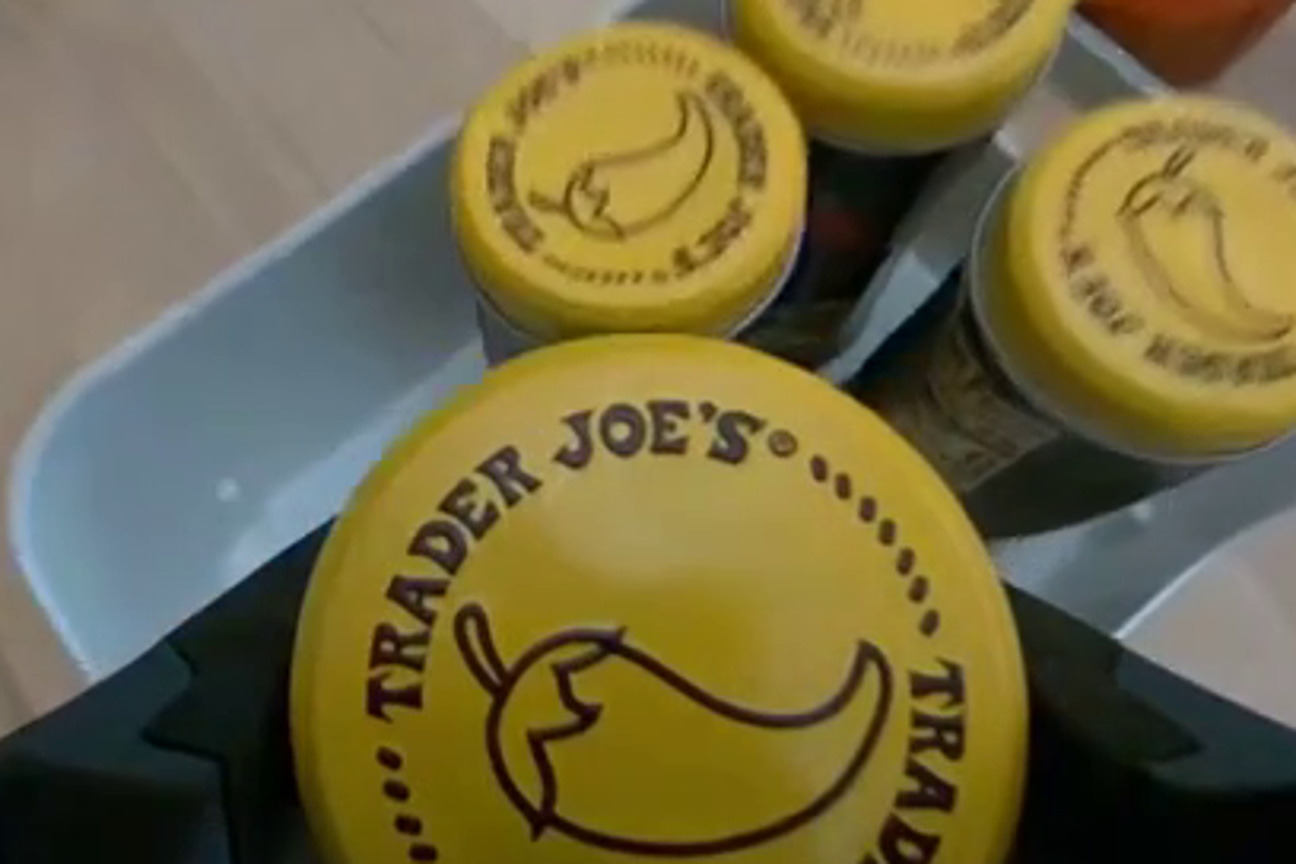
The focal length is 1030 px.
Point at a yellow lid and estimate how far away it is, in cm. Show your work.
Location: (659, 675)
Endpoints: (300, 640), (1014, 640)
Apparent span = 1014 - 300 = 714 px
Actual span ≈ 4.6 cm
Distance = focal length * actual span / apparent span = 1030 * 4.6 / 714 = 6.6 cm
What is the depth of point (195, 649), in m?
0.073
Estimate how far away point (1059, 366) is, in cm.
13.2
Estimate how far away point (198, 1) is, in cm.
29.0
